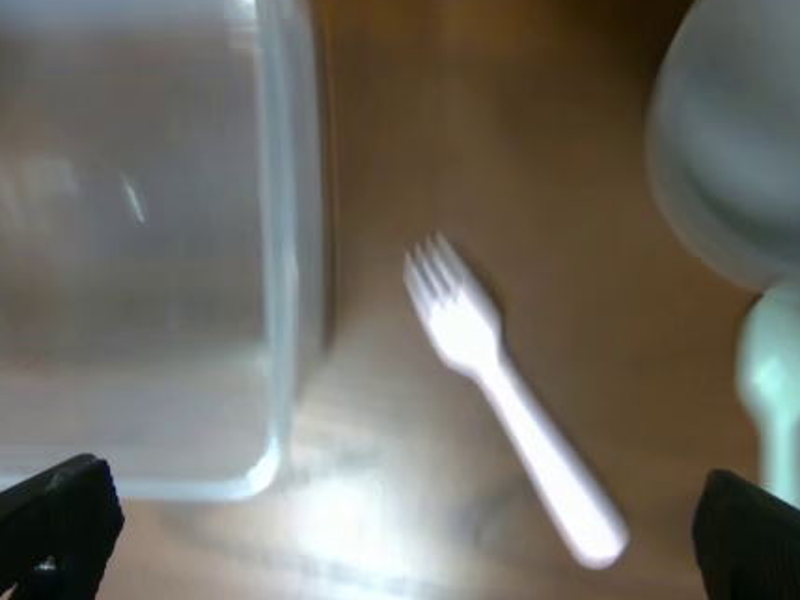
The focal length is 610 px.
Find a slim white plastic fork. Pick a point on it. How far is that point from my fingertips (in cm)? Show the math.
Where the fingertips would meet: at (396, 514), depth ≈ 9.5 cm
Slim white plastic fork: at (454, 306), depth ≈ 26.3 cm
Forward = object depth - fingertip depth = 26.3 - 9.5 = 16.8 cm
Right of the fingertips ≈ 2.5 cm
Down from the fingertips ≈ -2.8 cm
Distance = √(forward² + right² + down²) = √(16.8² + 2.5² + (-2.8)²) = 17.2 cm
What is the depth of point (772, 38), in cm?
24.0
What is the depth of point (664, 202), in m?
0.253
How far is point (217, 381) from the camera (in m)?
0.284
